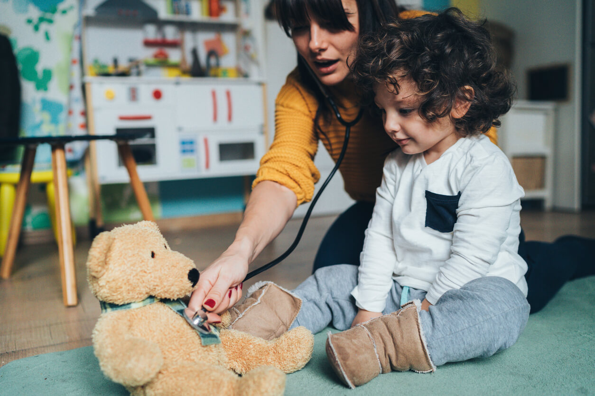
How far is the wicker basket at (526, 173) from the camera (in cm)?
292.2
